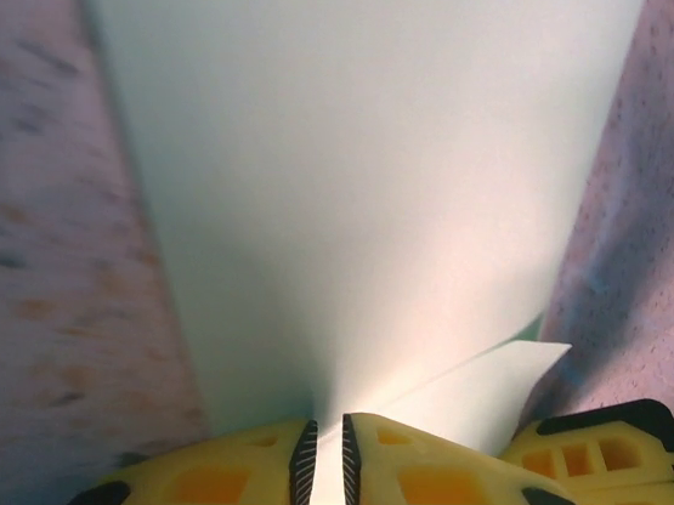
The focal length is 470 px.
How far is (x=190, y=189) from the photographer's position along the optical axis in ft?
0.196

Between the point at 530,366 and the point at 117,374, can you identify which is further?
the point at 530,366

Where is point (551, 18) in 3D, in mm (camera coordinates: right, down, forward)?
(42, -45, 93)

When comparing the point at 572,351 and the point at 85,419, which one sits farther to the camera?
the point at 572,351

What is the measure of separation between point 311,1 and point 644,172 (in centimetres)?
13.3

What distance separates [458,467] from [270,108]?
0.057 metres

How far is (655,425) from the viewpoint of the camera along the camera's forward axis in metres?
0.144

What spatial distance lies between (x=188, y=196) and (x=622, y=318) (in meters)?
0.190

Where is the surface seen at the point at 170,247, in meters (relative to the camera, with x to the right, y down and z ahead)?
(-0.022, -0.001, 0.061)

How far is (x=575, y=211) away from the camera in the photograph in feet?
0.427

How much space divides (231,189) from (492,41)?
55 mm

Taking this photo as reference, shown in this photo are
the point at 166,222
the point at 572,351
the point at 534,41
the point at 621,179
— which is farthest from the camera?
the point at 572,351

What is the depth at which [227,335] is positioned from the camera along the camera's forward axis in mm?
72

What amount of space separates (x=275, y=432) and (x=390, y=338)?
1.28 inches

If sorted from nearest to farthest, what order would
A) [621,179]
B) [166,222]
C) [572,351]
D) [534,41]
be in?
[166,222]
[534,41]
[621,179]
[572,351]

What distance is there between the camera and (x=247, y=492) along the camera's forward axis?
6.0 cm

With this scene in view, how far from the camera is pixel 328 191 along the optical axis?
0.074 m

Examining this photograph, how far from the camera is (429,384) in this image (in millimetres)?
116

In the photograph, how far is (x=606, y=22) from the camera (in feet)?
0.346

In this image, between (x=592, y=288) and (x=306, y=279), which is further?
(x=592, y=288)

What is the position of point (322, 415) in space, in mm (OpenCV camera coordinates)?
(-3, 33, 94)

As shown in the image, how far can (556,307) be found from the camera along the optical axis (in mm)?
147

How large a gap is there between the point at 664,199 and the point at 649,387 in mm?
150
